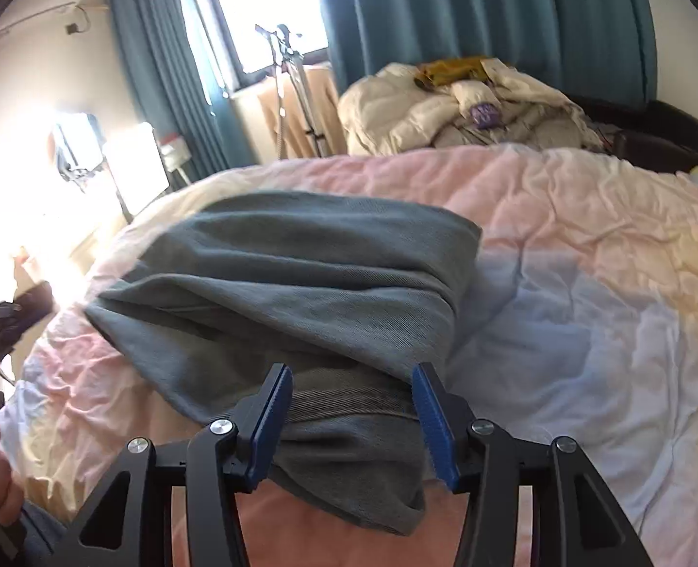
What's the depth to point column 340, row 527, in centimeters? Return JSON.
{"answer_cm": 13.4}
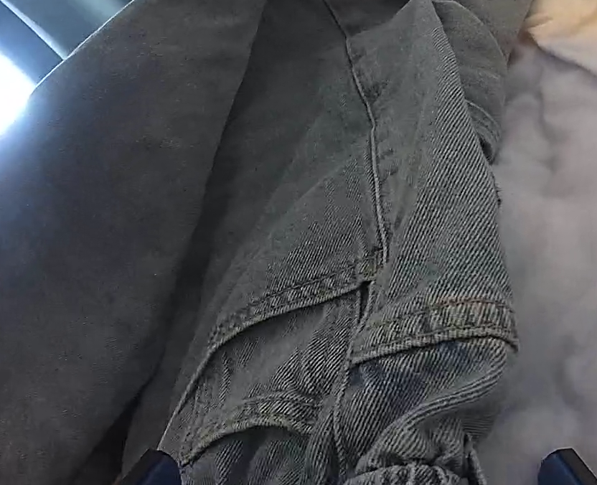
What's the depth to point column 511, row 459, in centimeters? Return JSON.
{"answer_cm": 10.0}
